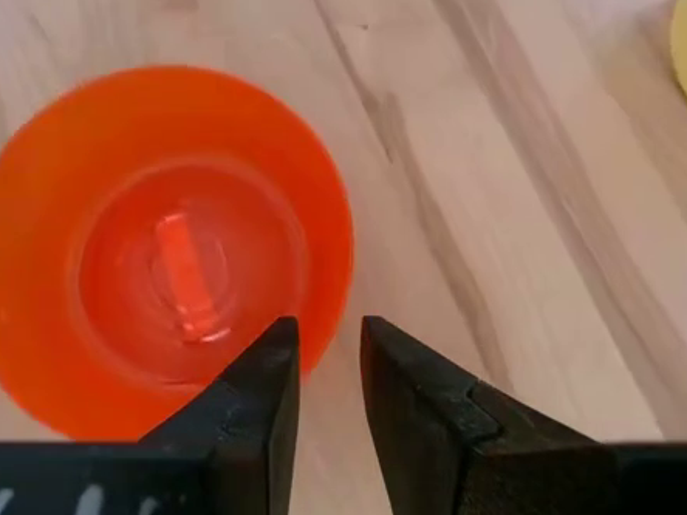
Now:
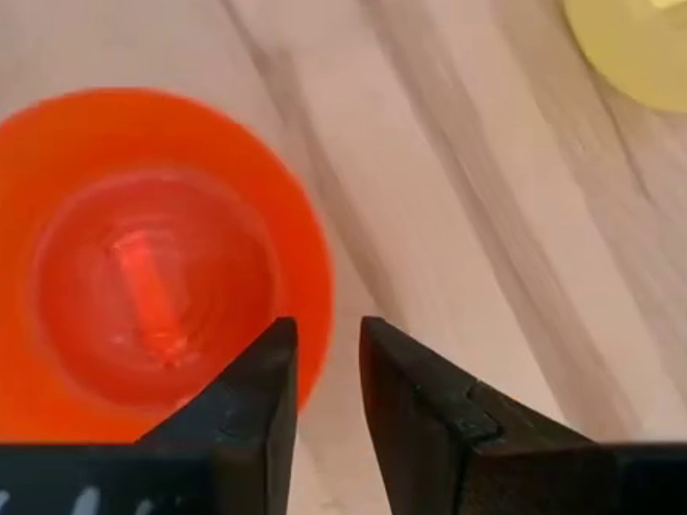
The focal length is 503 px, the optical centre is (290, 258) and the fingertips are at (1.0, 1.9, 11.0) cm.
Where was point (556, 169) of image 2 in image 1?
[667, 214]
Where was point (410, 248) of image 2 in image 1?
[511, 281]
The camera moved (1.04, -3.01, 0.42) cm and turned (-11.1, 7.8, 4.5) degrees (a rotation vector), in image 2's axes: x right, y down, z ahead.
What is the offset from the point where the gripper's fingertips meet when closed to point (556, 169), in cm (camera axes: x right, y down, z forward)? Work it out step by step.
Match in image 1: (667, 214)
Lens distortion: small
Without the rotation = (667, 214) rotated by (11.1, -7.8, -4.5) degrees = (574, 95)
Disparity in y = 95 - 169 = -74 px
Pixels from centre = 95 - 258 = -163 px
Depth = (focal length × move down - pixels from centre × move ahead) / disparity = (503 × (-3.01) - (-163) × 0.42) / (-74) = (-1514.03 - (-68.46)) / (-74) = -1445.57 / (-74) = 19.5 cm
Right of the camera = (x - centre x) × depth / focal length = (556 - 290) × 19.5 / 503 = 10.3 cm
Down from the camera = (y - centre y) × depth / focal length = (169 - 258) × 19.5 / 503 = -3.5 cm
From the fingertips = (right, down, depth) - fingertips = (10.3, -3.5, 19.5) - (1.0, 1.9, 11.0) = (9.3, -5.4, 8.5) cm
Between the fingers? no
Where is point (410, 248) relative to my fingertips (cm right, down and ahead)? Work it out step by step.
Match in image 1: (511, 281)
Lens distortion: small
Without the rotation = (511, 281) rotated by (11.1, -7.8, -4.5) degrees = (433, 170)
Disparity in y = 170 - 248 = -78 px
Pixels from centre = 170 - 258 = -88 px
Depth = (focal length × move down - pixels from centre × move ahead) / disparity = (503 × (-3.01) - (-88) × 0.42) / (-78) = (-1514.03 - (-36.96)) / (-78) = -1477.07 / (-78) = 18.9 cm
Right of the camera = (x - centre x) × depth / focal length = (410 - 290) × 18.9 / 503 = 4.5 cm
Down from the camera = (y - centre y) × depth / focal length = (248 - 258) × 18.9 / 503 = -0.4 cm
From the fingertips = (right, down, depth) - fingertips = (4.5, -0.4, 18.9) - (1.0, 1.9, 11.0) = (3.5, -2.3, 7.9) cm
Between the fingers? no
